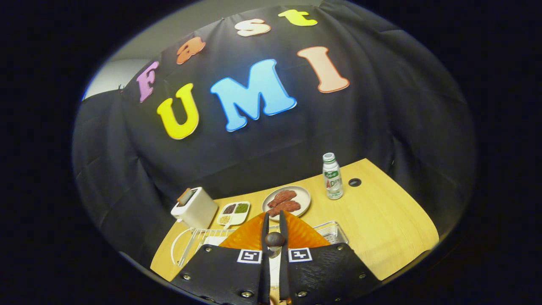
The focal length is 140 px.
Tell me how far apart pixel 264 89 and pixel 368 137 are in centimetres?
57.3

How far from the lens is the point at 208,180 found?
72.2 cm

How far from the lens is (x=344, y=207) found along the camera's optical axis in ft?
1.25

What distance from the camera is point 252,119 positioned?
1.956 feet

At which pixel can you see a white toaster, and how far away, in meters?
(195, 209), 0.487 meters

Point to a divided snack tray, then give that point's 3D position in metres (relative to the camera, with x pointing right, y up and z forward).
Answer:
(234, 213), at (-0.178, -0.275, 0.541)

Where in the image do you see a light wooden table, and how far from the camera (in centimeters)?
[381, 220], 25.7 centimeters

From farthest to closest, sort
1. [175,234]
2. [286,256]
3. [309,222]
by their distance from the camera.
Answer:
[175,234]
[309,222]
[286,256]

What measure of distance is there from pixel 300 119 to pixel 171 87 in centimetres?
78.8

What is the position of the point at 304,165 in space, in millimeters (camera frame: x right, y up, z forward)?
(140, -43, 655)

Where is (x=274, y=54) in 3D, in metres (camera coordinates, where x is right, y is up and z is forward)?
(-0.004, 0.565, 0.480)

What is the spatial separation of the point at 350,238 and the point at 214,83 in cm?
87.5

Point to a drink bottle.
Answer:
(333, 176)

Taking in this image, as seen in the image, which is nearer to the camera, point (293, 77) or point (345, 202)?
point (345, 202)

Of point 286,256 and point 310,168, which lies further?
point 310,168

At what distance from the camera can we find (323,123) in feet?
1.91

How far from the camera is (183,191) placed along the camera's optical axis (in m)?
0.77

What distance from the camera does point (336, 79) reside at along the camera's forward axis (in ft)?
1.65

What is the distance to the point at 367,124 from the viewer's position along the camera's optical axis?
1.845 feet

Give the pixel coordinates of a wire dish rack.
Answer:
(193, 242)

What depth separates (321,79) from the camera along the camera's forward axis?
51.0 cm

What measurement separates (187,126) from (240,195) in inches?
20.43
